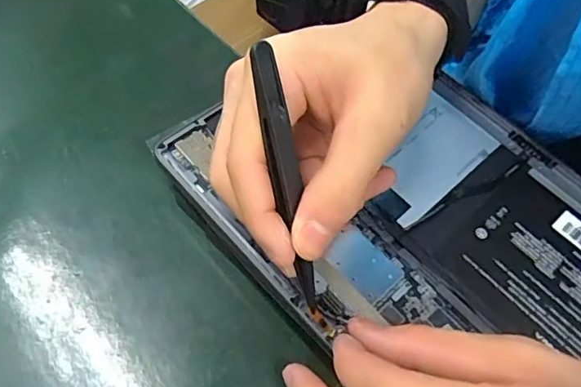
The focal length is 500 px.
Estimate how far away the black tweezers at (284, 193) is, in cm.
20.4
